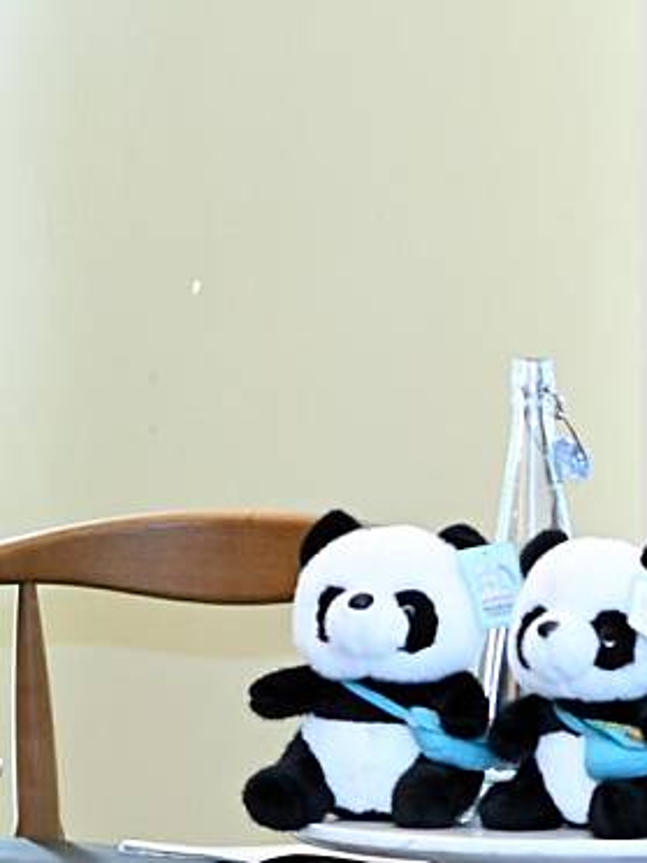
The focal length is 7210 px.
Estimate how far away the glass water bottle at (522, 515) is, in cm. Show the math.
Opposite edges: (542, 359), (509, 698)
Actual span ≈ 27.2 cm
Span in the image = sqrt((542 - 509)^2 + (698 - 359)^2) = 341 px
Distance from the camera = focal length * actual span / span in the image = 7210 * 27.2 / 341 = 575.1 cm
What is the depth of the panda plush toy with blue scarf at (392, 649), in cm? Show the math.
Opposite edges: (348, 514), (350, 820)
Actual span ≈ 23.4 cm
Span in the image = sqrt((350 - 348)^2 + (820 - 514)^2) = 306 px
Distance from the camera = focal length * actual span / span in the image = 7210 * 23.4 / 306 = 551.4 cm
